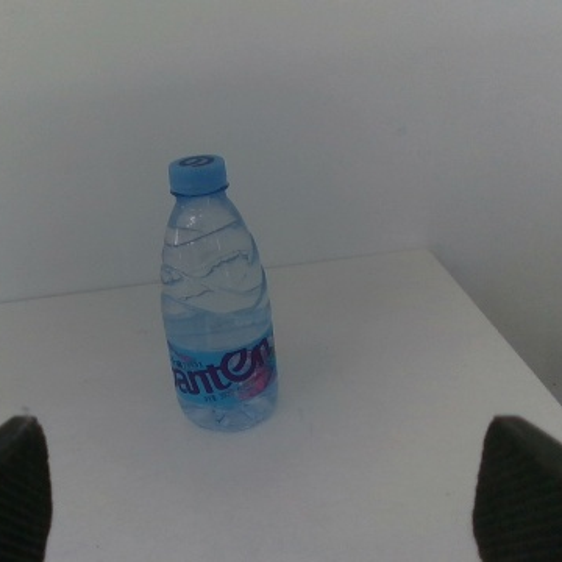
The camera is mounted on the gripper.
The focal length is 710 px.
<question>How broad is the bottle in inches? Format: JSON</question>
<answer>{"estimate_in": 2.4}</answer>
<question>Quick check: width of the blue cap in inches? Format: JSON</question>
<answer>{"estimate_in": 1.2}</answer>
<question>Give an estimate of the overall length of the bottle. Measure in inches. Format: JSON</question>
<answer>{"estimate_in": 6.5}</answer>
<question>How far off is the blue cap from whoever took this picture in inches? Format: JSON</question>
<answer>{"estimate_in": 14.8}</answer>
